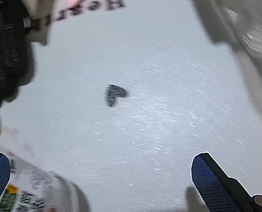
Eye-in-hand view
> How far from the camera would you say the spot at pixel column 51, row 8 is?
The camera is 27.1 centimetres from the spot at pixel column 51, row 8.
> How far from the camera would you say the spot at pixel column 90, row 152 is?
The camera is 21.7 centimetres from the spot at pixel column 90, row 152.
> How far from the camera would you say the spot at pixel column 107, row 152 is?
The camera is 21.5 centimetres from the spot at pixel column 107, row 152.
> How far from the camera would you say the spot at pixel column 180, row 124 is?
The camera is 21.4 centimetres from the spot at pixel column 180, row 124.
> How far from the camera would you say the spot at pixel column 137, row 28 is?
The camera is 24.9 centimetres from the spot at pixel column 137, row 28.
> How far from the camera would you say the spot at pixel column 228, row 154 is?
The camera is 19.9 centimetres from the spot at pixel column 228, row 154.
